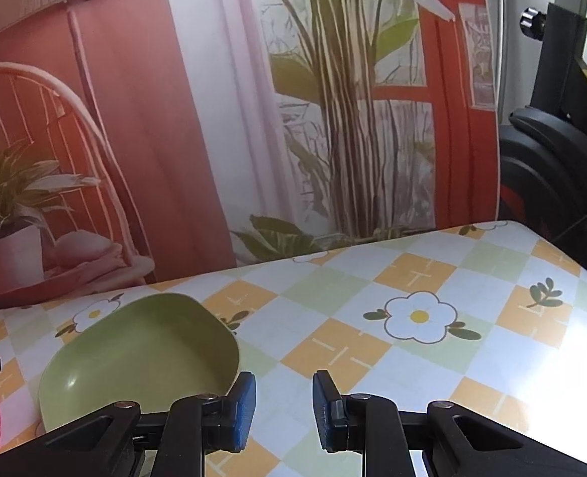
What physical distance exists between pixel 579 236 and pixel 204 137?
0.518 m

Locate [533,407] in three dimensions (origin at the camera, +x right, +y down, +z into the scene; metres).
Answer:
(0.151, 0.098, 0.179)

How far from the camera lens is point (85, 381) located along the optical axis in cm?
24.9

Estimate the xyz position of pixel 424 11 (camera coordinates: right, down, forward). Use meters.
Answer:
(0.162, -0.289, 0.387)

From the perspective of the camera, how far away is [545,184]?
0.495m

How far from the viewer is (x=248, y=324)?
29.4 centimetres

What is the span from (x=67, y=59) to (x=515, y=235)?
521 millimetres

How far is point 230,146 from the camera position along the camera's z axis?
0.441 meters

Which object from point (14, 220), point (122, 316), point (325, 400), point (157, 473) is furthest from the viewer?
point (14, 220)

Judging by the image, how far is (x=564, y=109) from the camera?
431mm

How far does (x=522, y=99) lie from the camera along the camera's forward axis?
0.723m

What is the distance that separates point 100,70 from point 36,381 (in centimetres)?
33.3

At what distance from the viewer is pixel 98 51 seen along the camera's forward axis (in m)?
0.341

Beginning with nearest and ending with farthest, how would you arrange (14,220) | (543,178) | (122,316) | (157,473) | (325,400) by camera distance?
(157,473) → (325,400) → (122,316) → (14,220) → (543,178)

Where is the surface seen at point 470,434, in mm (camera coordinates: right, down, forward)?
(42, 44, 72)

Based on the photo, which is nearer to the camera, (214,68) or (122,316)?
(122,316)

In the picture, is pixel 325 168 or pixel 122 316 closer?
pixel 122 316

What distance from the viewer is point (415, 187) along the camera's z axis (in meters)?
0.491

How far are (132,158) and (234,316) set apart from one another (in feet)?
0.817

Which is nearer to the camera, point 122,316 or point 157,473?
point 157,473

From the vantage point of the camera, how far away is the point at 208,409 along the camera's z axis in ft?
0.289

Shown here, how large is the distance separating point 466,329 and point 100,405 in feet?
0.916

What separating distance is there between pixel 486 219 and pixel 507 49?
1.716 ft
